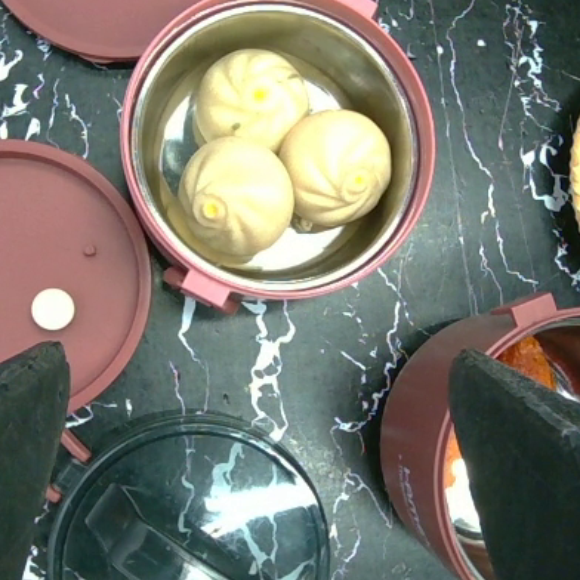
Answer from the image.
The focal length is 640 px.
### Is the handle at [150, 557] less or more of a hazard to an arm working on the left side of the view than to one on the right?
A: more
B: less
A

### Which way should I slide the crop box to centre the handle, right or left?
A: right
B: left
B

